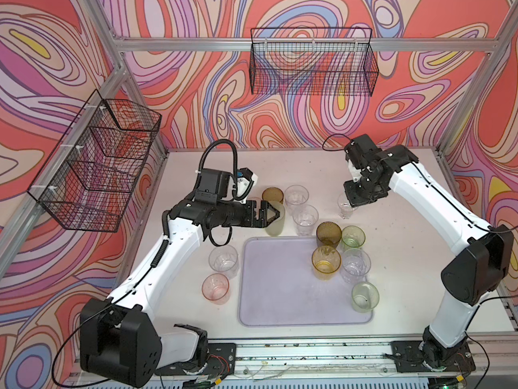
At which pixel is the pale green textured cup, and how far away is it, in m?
(365, 295), 0.847 m
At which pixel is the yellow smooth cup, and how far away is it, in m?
(325, 260), 0.916 m
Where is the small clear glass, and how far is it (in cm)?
(337, 297), 85.6 cm
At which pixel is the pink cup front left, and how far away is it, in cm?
(215, 287), 86.0 cm
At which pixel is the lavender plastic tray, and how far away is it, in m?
(279, 285), 0.870 m
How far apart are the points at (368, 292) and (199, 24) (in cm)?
94.1
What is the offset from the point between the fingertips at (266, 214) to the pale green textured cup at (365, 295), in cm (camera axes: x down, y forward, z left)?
24.0, 4.3, -28.2
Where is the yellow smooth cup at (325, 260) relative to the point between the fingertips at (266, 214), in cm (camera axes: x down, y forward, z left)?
15.9, 11.2, -17.6
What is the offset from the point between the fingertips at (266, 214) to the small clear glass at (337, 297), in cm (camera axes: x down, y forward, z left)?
25.0, 5.2, -20.4
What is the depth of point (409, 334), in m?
0.80
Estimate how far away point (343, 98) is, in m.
1.10
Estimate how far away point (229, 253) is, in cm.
87.8
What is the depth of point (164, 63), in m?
0.97
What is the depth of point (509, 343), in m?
0.79
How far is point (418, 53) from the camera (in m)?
0.96
